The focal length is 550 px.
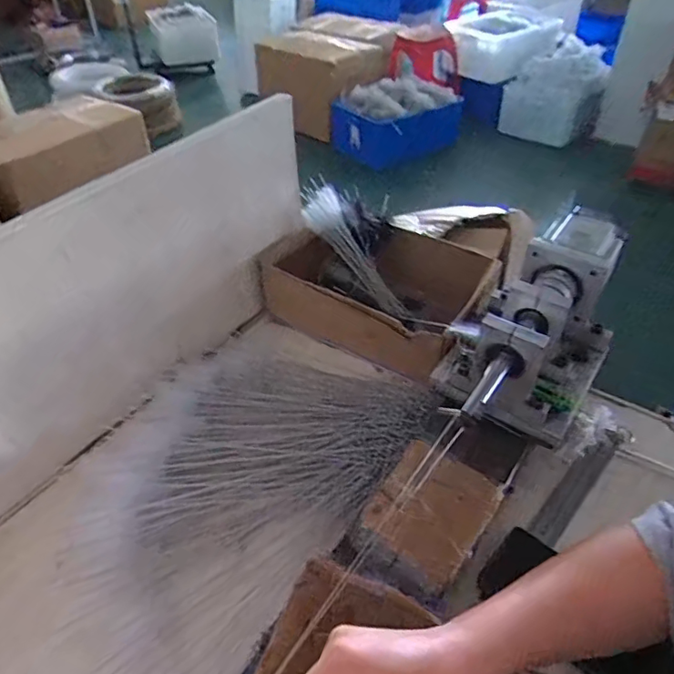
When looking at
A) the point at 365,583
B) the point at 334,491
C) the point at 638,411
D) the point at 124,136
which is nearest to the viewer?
the point at 365,583

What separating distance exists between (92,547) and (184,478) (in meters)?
0.10

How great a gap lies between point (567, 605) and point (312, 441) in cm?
32.1

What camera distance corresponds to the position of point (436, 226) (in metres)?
1.01

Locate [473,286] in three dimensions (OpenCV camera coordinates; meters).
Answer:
(0.197, -0.073, 0.792)

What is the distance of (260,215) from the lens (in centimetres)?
73.7

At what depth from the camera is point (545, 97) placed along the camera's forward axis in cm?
245.6

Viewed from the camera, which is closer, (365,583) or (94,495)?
(365,583)

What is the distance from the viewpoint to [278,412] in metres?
0.63

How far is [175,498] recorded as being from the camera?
1.750ft

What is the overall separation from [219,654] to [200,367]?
1.025 ft

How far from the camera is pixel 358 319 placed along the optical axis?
0.67 meters

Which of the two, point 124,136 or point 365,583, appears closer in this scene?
point 365,583

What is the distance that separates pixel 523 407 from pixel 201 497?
1.078 ft

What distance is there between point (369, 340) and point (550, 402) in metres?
0.23

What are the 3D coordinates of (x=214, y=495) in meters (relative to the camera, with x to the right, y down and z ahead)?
(-0.122, 0.157, 0.546)

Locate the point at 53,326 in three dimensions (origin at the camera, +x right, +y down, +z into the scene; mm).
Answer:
(-278, -10, 537)

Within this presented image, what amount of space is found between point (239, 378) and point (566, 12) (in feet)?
8.21

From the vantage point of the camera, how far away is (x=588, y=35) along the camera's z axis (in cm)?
230.4

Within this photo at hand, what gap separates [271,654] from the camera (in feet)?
1.36

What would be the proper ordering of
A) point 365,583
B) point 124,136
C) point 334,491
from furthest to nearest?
1. point 124,136
2. point 334,491
3. point 365,583

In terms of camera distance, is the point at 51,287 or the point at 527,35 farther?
the point at 527,35

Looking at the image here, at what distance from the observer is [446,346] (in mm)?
613
